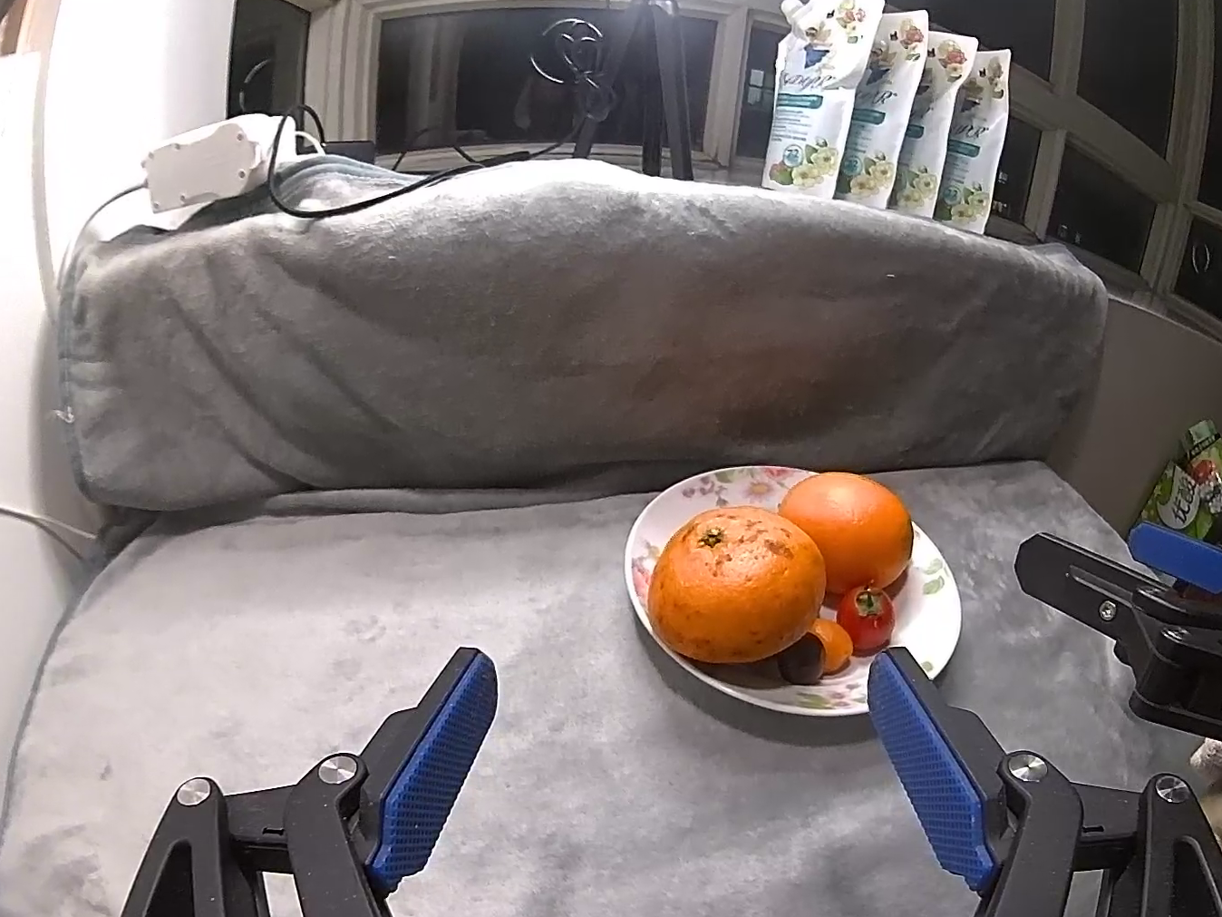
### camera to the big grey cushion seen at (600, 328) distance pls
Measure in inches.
~11.5 inches

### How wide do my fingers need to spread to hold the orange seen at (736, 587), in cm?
~7.0 centimeters

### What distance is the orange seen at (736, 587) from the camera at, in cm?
~20.3 centimeters

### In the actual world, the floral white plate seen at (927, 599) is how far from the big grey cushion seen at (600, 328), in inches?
~9.1 inches

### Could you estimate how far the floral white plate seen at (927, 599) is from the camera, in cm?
~28.1 centimeters

